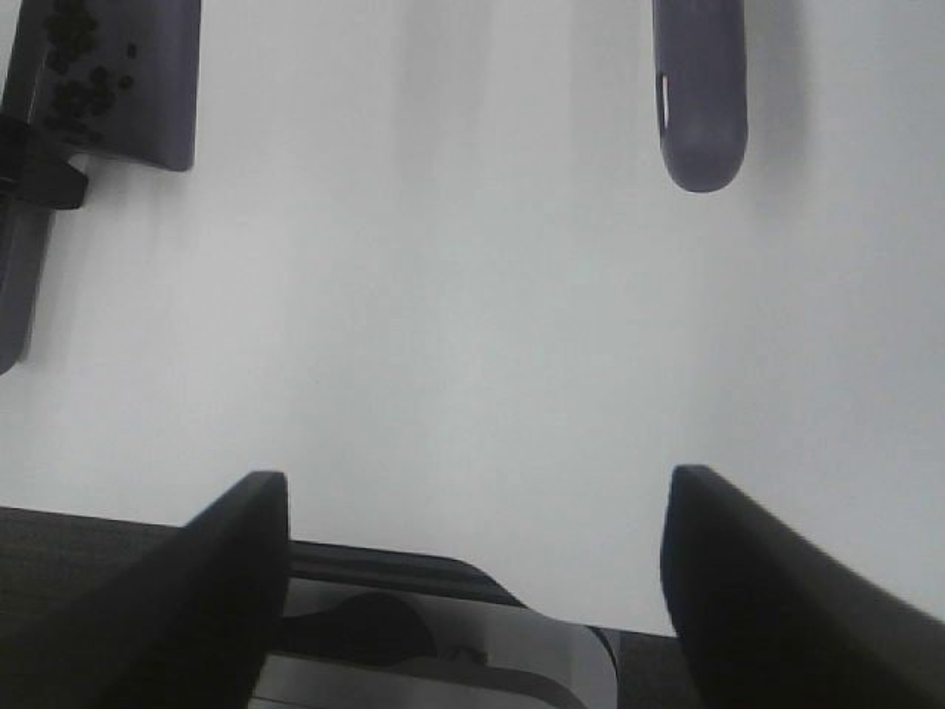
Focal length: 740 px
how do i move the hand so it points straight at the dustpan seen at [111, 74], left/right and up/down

left: 0.209 metres, up: 0.055 metres

